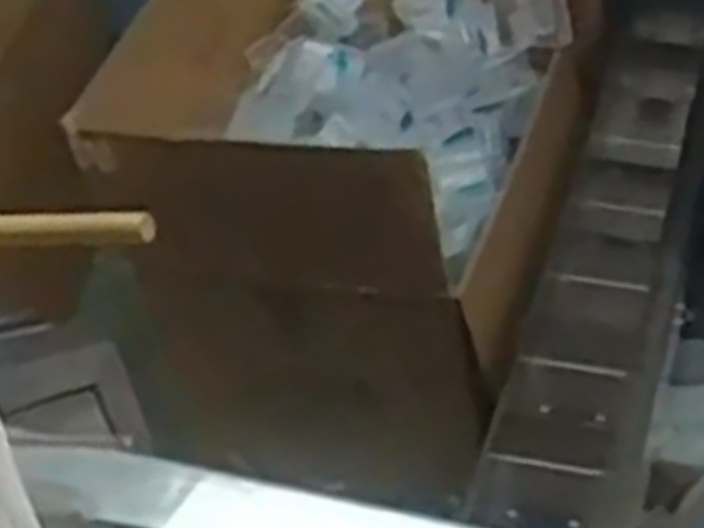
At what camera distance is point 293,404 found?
1791 mm

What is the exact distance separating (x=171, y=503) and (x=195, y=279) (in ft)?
3.586

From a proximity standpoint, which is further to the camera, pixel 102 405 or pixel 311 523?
pixel 102 405

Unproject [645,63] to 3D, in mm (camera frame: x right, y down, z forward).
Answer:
(460, -316, 2032)

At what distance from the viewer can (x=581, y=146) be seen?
1910 mm

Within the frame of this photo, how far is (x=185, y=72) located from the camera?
1817mm

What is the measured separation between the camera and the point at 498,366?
157.8 centimetres

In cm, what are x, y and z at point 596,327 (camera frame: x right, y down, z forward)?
(30.7, 8.2, 164.2)

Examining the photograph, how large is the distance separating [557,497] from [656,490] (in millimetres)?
151

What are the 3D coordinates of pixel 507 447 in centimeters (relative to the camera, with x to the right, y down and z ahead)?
(18.0, 21.4, 153.9)

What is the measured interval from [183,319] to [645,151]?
0.695m

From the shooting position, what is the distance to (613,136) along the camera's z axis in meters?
1.913

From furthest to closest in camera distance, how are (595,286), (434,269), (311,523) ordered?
1. (595,286)
2. (434,269)
3. (311,523)

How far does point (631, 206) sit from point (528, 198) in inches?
5.56

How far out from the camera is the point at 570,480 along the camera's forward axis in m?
1.581

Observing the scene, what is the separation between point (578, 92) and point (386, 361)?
55.8 centimetres

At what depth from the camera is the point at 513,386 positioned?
1594 millimetres

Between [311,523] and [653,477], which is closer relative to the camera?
[311,523]

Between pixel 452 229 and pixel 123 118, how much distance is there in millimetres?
455

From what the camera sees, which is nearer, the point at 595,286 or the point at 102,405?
the point at 102,405

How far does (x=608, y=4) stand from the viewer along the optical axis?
2.012 metres

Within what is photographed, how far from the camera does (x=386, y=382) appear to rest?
1695 millimetres

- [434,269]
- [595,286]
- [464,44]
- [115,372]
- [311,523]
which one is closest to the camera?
[311,523]
